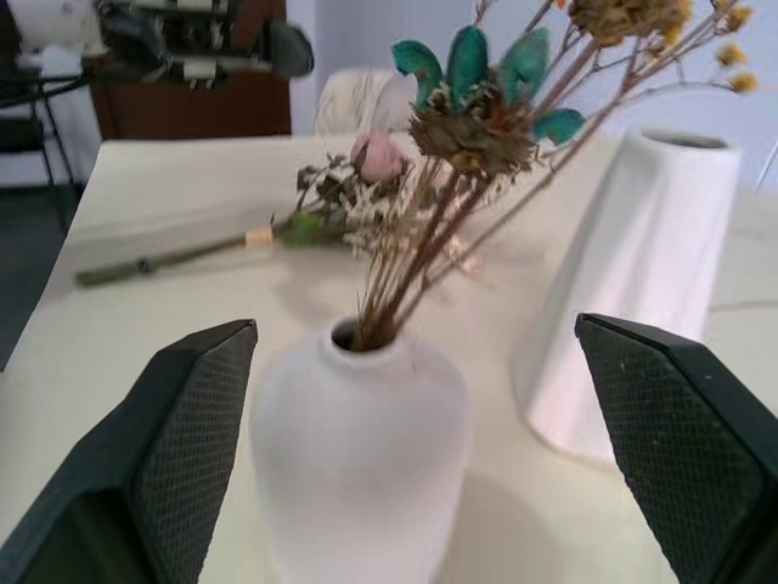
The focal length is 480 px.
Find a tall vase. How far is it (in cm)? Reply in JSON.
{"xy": [641, 262], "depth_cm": 18.6}
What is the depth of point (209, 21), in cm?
24.3
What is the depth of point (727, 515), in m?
0.060
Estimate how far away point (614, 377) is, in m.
0.088
